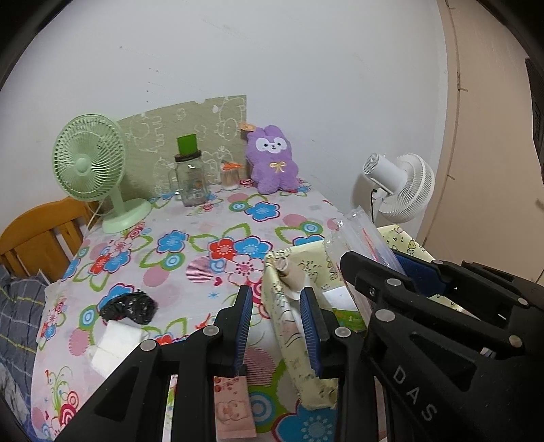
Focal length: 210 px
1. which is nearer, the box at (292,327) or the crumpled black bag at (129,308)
The box.
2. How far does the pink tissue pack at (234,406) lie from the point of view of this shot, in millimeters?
The depth is 159 millimeters.
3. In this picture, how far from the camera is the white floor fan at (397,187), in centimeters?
Roughly 64.6 centimeters.
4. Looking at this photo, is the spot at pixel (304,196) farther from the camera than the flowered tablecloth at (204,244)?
Yes.
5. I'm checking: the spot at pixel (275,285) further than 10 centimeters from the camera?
Yes.
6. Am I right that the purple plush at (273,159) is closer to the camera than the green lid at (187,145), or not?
No.
